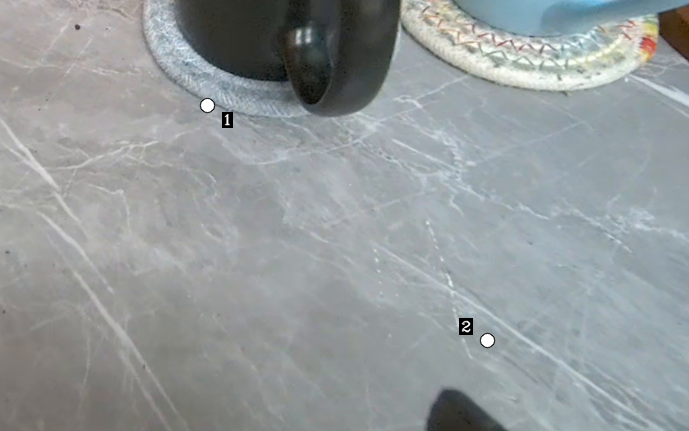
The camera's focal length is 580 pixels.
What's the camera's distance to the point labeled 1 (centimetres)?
21.7 centimetres

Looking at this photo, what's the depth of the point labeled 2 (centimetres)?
19.5 centimetres

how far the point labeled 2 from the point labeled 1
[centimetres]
11.3 centimetres

